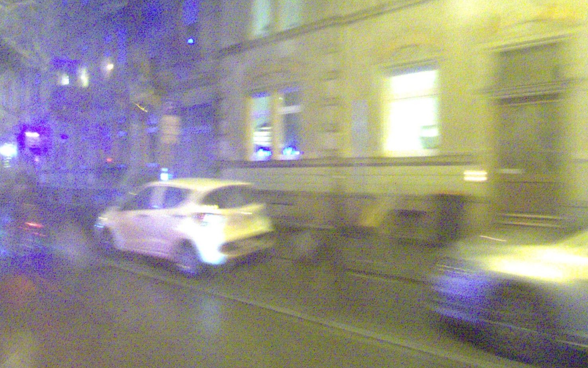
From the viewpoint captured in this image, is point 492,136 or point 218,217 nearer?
point 218,217

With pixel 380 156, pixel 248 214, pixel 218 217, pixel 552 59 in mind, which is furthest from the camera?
pixel 552 59

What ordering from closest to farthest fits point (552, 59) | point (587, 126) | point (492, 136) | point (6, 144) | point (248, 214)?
point (248, 214), point (587, 126), point (492, 136), point (552, 59), point (6, 144)

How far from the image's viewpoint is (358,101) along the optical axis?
9.49 metres

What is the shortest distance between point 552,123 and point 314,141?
15.8 ft

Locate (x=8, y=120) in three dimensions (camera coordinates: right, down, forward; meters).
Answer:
(-17.99, -3.86, 23.31)

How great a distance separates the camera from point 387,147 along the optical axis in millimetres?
9264

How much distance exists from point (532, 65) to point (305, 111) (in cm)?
575

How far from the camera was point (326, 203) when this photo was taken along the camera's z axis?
31.9ft

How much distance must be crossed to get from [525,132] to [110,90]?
15067mm

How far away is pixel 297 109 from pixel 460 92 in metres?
3.99

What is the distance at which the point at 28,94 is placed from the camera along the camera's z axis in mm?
21677

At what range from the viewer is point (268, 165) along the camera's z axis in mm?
10807

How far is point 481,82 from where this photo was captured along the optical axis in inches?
314

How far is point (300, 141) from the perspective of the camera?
1021cm

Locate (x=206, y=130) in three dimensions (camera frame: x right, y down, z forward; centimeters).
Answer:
(-292, -172, 1297)

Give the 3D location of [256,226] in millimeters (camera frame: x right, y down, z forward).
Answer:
(-651, 699, 6730)

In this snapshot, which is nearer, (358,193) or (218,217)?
(218,217)

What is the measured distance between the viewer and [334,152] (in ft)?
31.8

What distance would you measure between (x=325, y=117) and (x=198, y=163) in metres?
5.30

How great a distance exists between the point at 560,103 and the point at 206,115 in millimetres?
9347

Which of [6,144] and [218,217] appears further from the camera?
[6,144]

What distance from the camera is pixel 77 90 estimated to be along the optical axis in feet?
55.6
